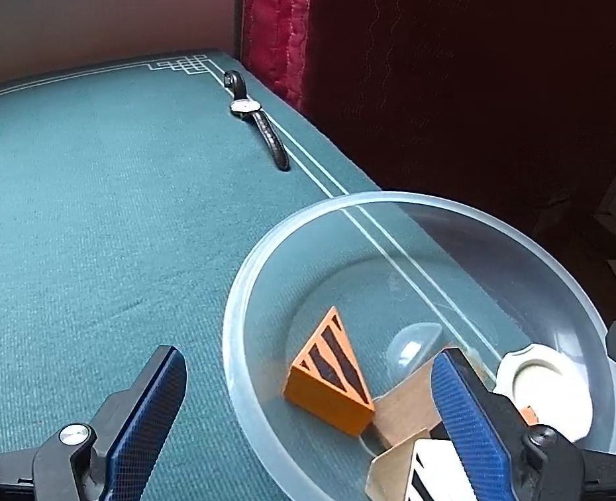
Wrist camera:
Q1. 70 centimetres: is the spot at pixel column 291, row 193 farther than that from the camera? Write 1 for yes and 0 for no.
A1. 0

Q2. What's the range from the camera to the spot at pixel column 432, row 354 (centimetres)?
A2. Approximately 21.3 centimetres.

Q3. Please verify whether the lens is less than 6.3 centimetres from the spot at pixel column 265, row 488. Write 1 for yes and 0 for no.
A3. 0

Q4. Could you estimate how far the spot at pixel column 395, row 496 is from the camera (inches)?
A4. Approximately 5.5 inches.

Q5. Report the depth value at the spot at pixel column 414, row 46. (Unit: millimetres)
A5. Approximately 404 millimetres.

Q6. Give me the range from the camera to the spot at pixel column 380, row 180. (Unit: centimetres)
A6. Approximately 51.6 centimetres.

